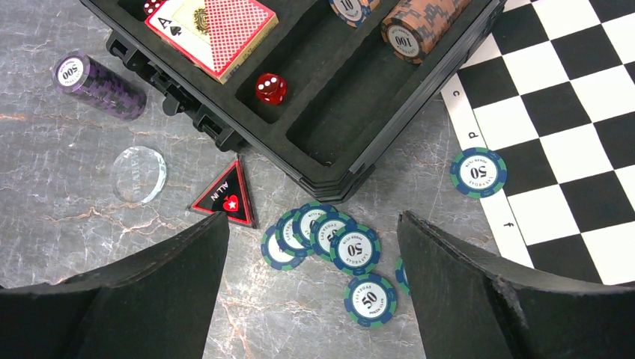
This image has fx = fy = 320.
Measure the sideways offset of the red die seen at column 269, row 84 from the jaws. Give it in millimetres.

32 to the left

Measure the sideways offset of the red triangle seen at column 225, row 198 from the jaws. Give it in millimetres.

78 to the left

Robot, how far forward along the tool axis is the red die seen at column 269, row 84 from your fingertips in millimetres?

124

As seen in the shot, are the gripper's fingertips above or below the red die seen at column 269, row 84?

Below

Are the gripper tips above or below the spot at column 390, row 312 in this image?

Above

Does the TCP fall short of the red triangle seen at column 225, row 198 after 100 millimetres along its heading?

No

